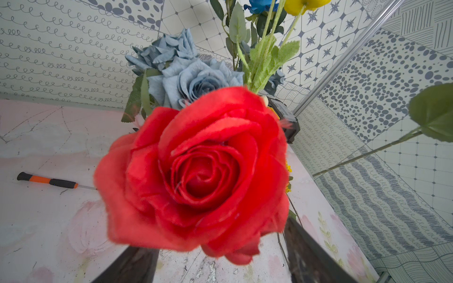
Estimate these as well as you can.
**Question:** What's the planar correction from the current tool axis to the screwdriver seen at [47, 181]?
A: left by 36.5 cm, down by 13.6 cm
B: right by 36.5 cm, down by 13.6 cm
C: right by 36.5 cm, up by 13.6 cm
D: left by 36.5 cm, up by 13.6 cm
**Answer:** A

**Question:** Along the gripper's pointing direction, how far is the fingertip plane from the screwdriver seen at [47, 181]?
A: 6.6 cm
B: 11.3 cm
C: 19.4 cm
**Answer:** C

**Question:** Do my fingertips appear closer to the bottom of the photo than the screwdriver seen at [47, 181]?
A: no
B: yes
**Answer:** B

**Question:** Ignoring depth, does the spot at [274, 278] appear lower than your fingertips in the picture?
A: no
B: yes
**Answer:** B

